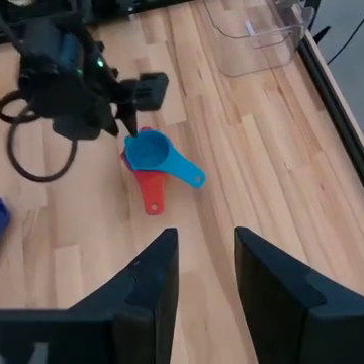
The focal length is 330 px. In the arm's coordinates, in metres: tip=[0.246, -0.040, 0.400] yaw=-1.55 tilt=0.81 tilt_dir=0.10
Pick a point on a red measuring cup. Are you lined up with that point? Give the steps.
Red measuring cup: pixel (151, 187)
Spot straight below the gripper: (210, 319)
Error right in the image ≈ -0.083 m
Error up in the image ≈ 0.186 m
Image right, in the arm's axes = (cos(yaw), sin(yaw)) = (cos(-1.55), sin(-1.55)) = (0.021, -1.000)
Image up, in the arm's axes = (-sin(yaw), cos(yaw)) = (1.000, 0.021)
Move = error right * image right + error up * image up = -0.083 * (0.021, -1.000) + 0.186 * (1.000, 0.021) = (0.184, 0.087) m
Target = tip + move = (0.246, -0.040) + (0.184, 0.087) = (0.430, 0.047) m
Length of the move = sqrt(0.184^2 + 0.087^2) = 0.204 m
Lined up (within 0.02 m)? 0.204 >= 0.02, so no
